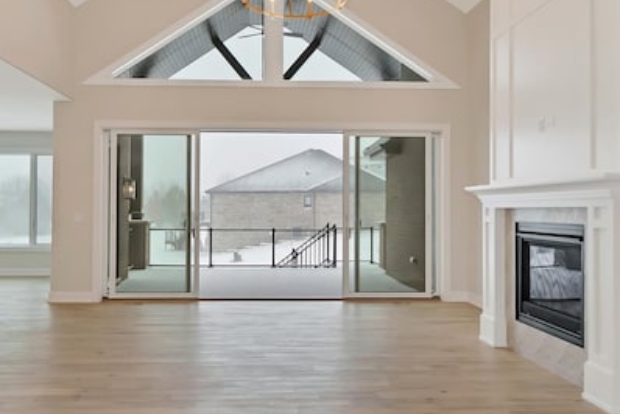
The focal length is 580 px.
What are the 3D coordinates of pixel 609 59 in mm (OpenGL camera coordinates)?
(1735, 857, -3465)

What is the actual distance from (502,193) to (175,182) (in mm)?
3990

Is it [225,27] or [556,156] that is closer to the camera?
[556,156]

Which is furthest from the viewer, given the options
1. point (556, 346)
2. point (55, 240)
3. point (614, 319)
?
point (55, 240)

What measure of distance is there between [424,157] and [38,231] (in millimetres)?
6528

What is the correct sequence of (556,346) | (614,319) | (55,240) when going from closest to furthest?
(614,319) < (556,346) < (55,240)

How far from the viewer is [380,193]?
7.26m

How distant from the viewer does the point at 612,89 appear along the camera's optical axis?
3.43 meters

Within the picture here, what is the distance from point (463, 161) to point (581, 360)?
3.76 m

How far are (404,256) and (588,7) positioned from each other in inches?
165

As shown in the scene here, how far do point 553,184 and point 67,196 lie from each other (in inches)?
212

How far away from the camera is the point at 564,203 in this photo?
3827 millimetres

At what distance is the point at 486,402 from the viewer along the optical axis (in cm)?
350

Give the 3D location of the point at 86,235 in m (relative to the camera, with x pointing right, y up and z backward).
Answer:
(-2.69, -0.35, -6.80)

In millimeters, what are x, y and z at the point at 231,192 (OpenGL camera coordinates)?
(-2237, 419, -16231)

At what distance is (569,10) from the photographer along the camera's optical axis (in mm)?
3872

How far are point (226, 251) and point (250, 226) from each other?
2668mm

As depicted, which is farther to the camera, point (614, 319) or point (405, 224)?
point (405, 224)

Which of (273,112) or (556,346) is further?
(273,112)

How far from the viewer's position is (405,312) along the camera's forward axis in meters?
6.42

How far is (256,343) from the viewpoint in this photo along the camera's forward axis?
4870 mm

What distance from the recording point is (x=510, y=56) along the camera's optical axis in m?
4.69

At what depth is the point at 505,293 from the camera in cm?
494
